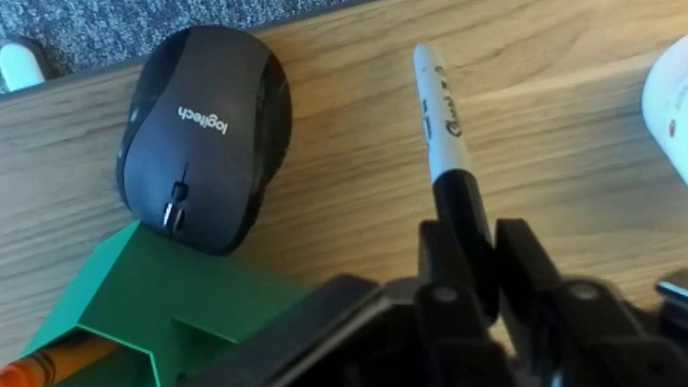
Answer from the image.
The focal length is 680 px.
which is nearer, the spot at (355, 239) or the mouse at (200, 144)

mouse at (200, 144)

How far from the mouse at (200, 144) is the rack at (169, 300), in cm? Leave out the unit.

6.8

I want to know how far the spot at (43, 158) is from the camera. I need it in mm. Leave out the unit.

321

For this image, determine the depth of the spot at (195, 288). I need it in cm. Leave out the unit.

30.0

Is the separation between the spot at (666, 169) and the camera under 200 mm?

Nope

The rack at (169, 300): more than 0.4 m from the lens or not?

Nope

